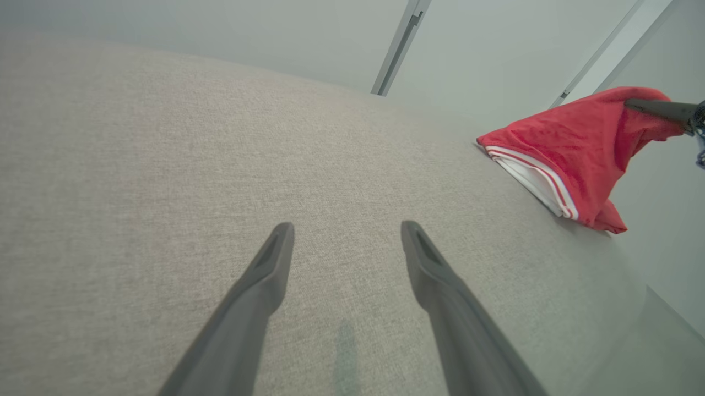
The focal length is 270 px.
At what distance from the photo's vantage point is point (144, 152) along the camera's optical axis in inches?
6.30

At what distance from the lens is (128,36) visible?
47.9 cm

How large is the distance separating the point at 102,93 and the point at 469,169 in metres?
0.378

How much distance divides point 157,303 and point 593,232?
1.769ft

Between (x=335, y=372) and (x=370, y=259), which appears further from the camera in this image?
(x=370, y=259)

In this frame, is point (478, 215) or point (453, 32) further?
point (453, 32)

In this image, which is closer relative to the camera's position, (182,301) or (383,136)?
(182,301)

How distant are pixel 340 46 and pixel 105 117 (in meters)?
0.627

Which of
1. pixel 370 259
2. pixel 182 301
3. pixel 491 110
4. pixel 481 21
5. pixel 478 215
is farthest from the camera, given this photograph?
pixel 491 110

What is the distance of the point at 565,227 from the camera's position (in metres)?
0.361

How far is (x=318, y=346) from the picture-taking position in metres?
0.129

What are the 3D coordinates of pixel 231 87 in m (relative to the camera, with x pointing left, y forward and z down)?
(0.121, 0.263, -0.124)

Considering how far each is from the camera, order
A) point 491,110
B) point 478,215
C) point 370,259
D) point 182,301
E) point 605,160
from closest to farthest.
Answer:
point 182,301
point 370,259
point 478,215
point 605,160
point 491,110

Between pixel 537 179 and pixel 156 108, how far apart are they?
44.7 cm

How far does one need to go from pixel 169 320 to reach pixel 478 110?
1.144 meters

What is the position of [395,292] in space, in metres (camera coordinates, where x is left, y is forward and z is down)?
(-0.027, 0.167, 0.051)

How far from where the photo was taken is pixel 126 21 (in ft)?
1.516

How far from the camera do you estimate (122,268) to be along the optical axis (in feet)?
0.377

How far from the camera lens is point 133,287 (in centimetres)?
11.2

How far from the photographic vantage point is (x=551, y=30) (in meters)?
0.863

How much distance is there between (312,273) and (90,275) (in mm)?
98

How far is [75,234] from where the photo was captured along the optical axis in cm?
11.6

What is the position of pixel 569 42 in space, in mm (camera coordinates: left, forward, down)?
(-783, 924, -613)
